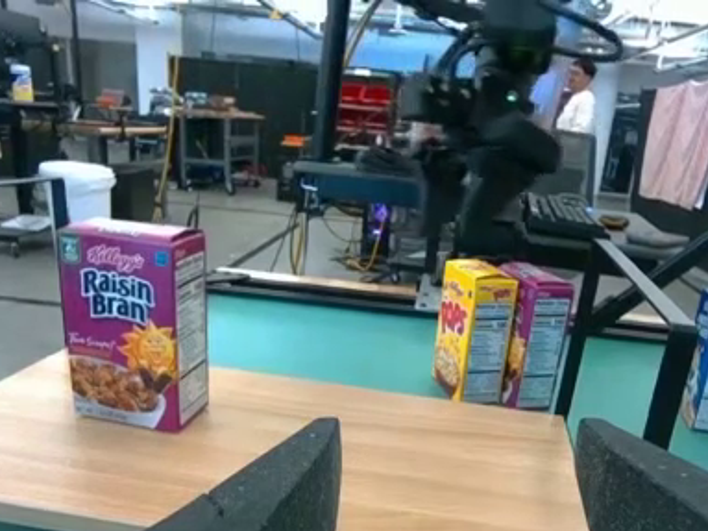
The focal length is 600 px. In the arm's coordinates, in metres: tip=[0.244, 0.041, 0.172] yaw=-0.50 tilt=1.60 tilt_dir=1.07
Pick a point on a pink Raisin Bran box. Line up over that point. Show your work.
Pink Raisin Bran box: pixel (132, 261)
Spot straight below the gripper: below the picture
Offset right in the picture: about -0.163 m
Offset up in the picture: about 0.234 m
Picture right, in the arm's axes = (cos(yaw), sin(yaw)) = (cos(-0.50), sin(-0.50)) = (0.878, -0.479)
Picture up, in the arm's axes = (-sin(yaw), cos(yaw)) = (0.479, 0.878)
Move = offset right * picture right + offset up * picture up = -0.163 * (0.878, -0.479) + 0.234 * (0.479, 0.878) = (-0.031, 0.284) m
New position = tip + move = (0.244, 0.041) + (-0.031, 0.284) = (0.213, 0.325) m
Length of the move = sqrt((-0.031)^2 + 0.284^2) = 0.286 m
Lined up to begin with (within 0.02 m)? 0.286 >= 0.02, so no
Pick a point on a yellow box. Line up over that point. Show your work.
Yellow box: pixel (477, 287)
Spot straight below the gripper: below the picture
Offset right in the picture: about 0.054 m
Offset up in the picture: about 0.385 m
Picture right, in the arm's axes = (cos(yaw), sin(yaw)) = (cos(-0.50), sin(-0.50)) = (0.878, -0.479)
Picture up, in the arm's axes = (-sin(yaw), cos(yaw)) = (0.479, 0.878)
Move = offset right * picture right + offset up * picture up = 0.054 * (0.878, -0.479) + 0.385 * (0.479, 0.878) = (0.232, 0.312) m
New position = tip + move = (0.244, 0.041) + (0.232, 0.312) = (0.476, 0.353) m
Length of the move = sqrt(0.232^2 + 0.312^2) = 0.389 m
Lined up to begin with (within 0.02 m)? 0.389 >= 0.02, so no
